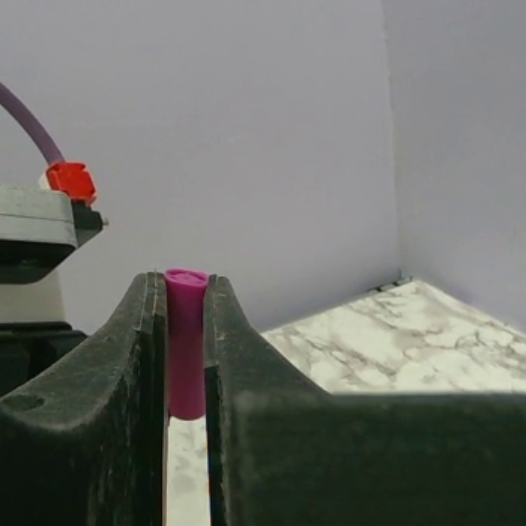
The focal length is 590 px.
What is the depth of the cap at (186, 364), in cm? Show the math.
Real size ≈ 3.7 cm
Opposite edges: (186, 269), (186, 420)
Apparent size = 420 - 269 = 151 px
Distance = focal length × real size / apparent size = 590 × 3.7 / 151 = 14.5 cm
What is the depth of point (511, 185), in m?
0.67
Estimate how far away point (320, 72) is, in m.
0.78
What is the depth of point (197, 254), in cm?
77.9
